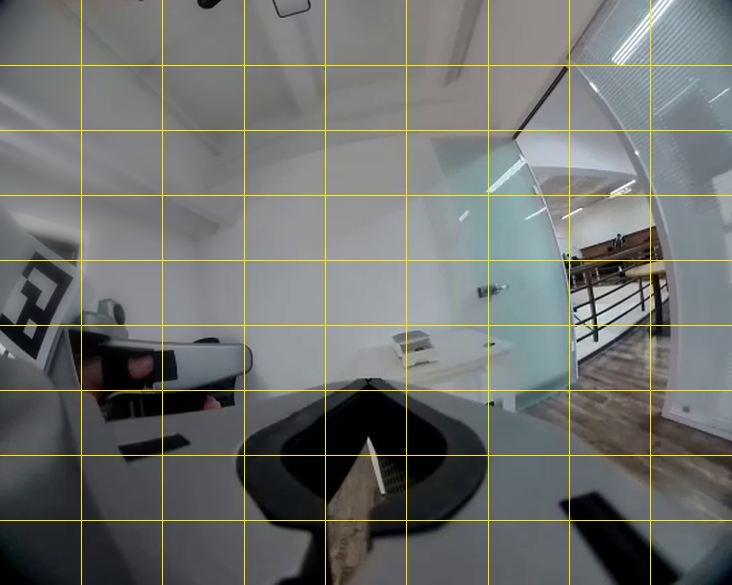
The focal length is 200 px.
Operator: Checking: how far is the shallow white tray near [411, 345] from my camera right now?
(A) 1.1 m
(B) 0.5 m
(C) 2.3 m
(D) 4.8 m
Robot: (A) 1.1 m
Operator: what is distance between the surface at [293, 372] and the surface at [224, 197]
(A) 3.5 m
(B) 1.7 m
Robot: (B) 1.7 m
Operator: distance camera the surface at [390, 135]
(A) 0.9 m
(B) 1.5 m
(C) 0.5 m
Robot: (B) 1.5 m
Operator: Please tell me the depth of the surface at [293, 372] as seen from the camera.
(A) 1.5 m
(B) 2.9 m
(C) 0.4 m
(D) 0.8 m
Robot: (A) 1.5 m
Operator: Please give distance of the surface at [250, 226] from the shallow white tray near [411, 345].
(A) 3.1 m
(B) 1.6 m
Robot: (B) 1.6 m
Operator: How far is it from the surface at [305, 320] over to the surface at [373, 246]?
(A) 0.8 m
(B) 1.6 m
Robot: (A) 0.8 m
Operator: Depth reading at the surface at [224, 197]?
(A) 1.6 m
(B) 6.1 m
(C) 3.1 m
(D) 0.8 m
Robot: (A) 1.6 m
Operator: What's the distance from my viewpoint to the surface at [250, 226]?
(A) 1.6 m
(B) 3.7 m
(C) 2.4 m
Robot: (A) 1.6 m
